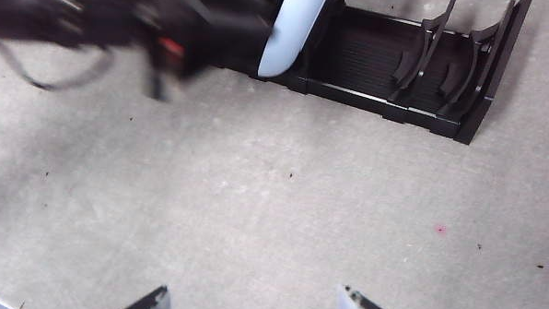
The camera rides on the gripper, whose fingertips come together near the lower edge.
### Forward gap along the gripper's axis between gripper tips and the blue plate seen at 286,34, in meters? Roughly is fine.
Something like 0.29m.

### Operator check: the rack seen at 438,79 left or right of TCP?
Right, as far as I can tell.

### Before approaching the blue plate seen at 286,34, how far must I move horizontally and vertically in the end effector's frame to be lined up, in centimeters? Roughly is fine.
Go 2cm to the right and 9cm up.

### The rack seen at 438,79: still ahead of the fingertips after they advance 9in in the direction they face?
yep

